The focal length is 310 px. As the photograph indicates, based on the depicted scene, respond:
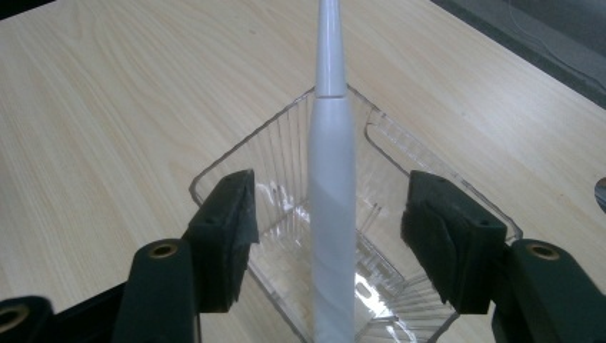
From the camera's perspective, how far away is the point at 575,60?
1246 millimetres

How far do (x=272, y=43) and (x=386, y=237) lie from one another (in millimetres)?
232

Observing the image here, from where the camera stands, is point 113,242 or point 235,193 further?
point 113,242

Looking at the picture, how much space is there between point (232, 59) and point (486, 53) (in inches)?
10.72

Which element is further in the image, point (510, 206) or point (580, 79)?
point (580, 79)

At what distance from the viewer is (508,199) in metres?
0.253

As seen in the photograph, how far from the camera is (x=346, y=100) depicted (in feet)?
0.478

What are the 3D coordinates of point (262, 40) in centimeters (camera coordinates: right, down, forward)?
(-4.3, -14.1, 33.4)

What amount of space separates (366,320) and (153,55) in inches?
12.53

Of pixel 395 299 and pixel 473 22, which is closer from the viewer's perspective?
pixel 395 299

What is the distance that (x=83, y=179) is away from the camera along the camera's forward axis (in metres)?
0.254

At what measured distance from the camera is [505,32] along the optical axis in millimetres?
1315

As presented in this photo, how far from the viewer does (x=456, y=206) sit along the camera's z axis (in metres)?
0.078

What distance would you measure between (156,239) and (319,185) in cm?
15.0

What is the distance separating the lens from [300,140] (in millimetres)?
174

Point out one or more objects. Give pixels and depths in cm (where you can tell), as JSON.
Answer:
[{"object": "white toothbrush", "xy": [330, 207], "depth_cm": 15.0}, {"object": "clear tray", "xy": [285, 136]}]

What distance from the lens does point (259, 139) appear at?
14.8 cm

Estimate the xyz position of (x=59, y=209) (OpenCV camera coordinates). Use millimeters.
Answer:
(-190, 30, 241)
